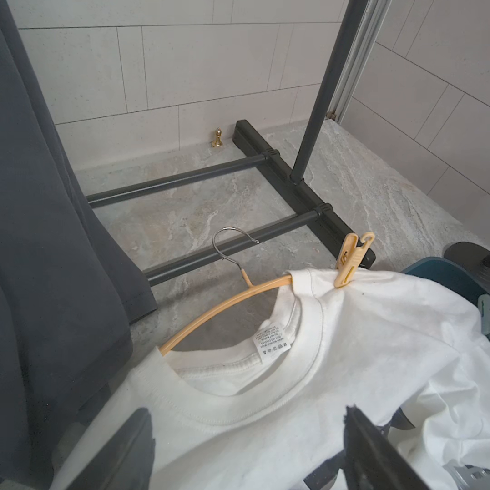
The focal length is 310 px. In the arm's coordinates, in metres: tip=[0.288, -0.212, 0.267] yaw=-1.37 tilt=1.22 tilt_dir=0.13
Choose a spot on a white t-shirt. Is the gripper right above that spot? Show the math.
White t-shirt: at (367, 334)
Going straight down, the gripper lands at: (213, 480)
Gap right in the image ≈ 0.137 m
Gap up in the image ≈ 0.108 m
Image right, in the arm's axes = (cos(yaw), sin(yaw)) = (cos(-1.37), sin(-1.37)) = (0.199, -0.980)
Image up, in the arm's axes = (-sin(yaw), cos(yaw)) = (0.980, 0.199)
Move = gap right × image right + gap up × image up = 0.137 × (0.199, -0.980) + 0.108 × (0.980, 0.199) = (0.133, -0.113) m
Target = tip + move = (0.288, -0.212) + (0.133, -0.113) = (0.421, -0.325) m
Length of the move = √(0.133² + (-0.113)²) = 0.175 m
Lined up (within 0.02 m)? 0.175 ≥ 0.02, so no
